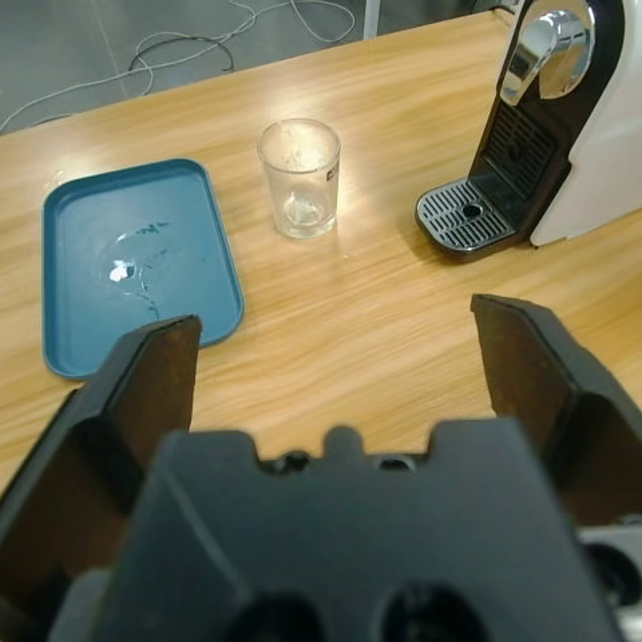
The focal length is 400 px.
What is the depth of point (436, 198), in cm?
39.6
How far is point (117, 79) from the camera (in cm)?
176.0
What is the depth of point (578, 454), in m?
0.081
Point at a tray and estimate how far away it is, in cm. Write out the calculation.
Position in the image: (137, 262)
Endpoints: (42, 289), (227, 239)
Span in the image = sqrt((227 - 42)^2 + (289 - 239)^2) = 192 px
Actual span: about 17.5 cm
Depth = focal length * actual span / span in the image = 400 * 17.5 / 192 = 36.5 cm
